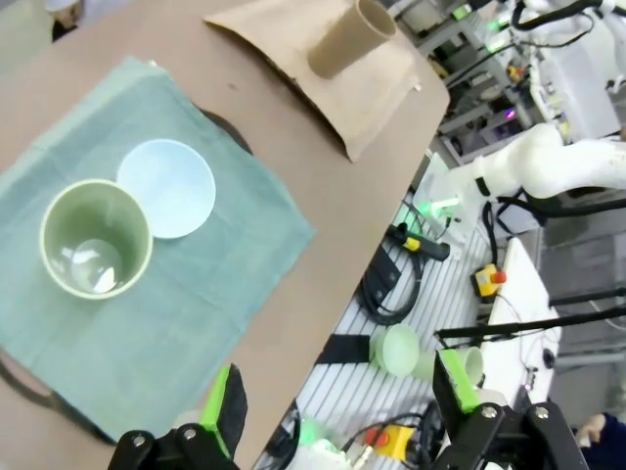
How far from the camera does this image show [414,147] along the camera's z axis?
735mm

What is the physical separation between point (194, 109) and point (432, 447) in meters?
0.865

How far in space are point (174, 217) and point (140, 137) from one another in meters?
0.133

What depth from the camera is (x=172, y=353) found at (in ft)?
1.211

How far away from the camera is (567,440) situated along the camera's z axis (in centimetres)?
6.5

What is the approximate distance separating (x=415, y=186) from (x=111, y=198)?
0.807m

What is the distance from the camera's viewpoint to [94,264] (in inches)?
13.75

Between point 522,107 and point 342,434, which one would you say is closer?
point 342,434

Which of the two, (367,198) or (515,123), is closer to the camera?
(367,198)

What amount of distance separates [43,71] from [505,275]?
1.176 metres

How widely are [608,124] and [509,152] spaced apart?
1651 millimetres

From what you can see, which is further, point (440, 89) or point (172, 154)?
point (440, 89)

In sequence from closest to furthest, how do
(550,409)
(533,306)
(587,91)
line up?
(550,409)
(533,306)
(587,91)

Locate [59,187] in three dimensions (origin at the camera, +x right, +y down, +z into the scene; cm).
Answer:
(-29.2, -6.1, 33.6)

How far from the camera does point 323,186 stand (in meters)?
0.566

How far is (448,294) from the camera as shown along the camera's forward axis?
36.81 inches

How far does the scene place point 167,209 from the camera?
1.192 ft

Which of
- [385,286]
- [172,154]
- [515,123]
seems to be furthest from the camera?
[515,123]

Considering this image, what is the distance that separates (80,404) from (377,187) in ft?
1.876

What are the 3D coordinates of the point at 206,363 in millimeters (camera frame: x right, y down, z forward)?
(-127, 149, 400)

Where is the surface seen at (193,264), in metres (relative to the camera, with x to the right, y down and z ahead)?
(-0.144, 0.029, 0.416)

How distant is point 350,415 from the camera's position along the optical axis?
2.211ft

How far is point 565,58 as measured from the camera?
156.3cm
